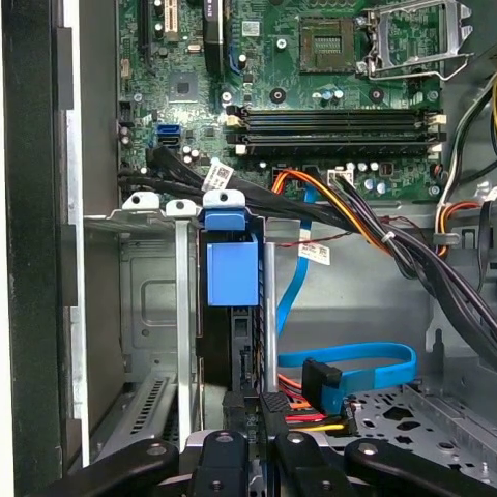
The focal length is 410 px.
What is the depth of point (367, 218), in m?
0.257
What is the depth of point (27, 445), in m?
0.154
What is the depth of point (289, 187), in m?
0.293
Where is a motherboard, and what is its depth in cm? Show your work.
Location: (251, 85)
Opposite edges: (120, 97), (440, 101)
Apparent size = √((440 - 120)² + (101 - 97)²) = 320 px
Physical size ≈ 24.3 cm
Distance from the camera = focal length × physical size / apparent size = 410 × 24.3 / 320 = 31.1 cm
